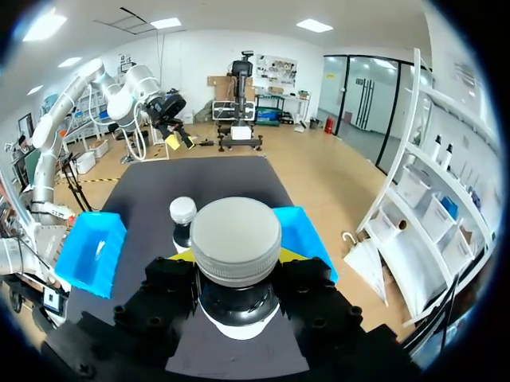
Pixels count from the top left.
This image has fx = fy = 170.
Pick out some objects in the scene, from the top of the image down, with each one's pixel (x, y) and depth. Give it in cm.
cardboard box: [212, 80]; 336.0 cm
cardboard box: [223, 92]; 350.0 cm
red fire extinguisher: [328, 129]; 383.8 cm
white plastic basket: [382, 226]; 105.5 cm
blue plastic bin: [300, 235]; 42.5 cm
white umbrella: [364, 257]; 103.6 cm

